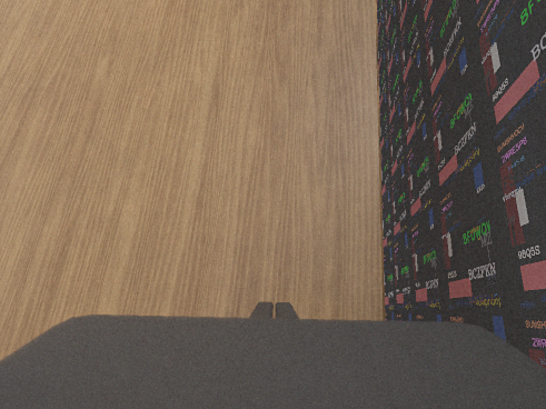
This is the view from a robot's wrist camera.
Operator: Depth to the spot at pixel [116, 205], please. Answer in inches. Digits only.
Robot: 11.4
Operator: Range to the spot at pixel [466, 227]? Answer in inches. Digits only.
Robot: 15.3
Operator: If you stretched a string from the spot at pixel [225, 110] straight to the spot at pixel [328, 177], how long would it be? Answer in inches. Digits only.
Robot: 5.0
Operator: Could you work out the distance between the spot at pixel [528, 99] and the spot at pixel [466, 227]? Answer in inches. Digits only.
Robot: 6.6
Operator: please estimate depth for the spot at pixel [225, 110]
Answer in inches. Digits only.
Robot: 12.1
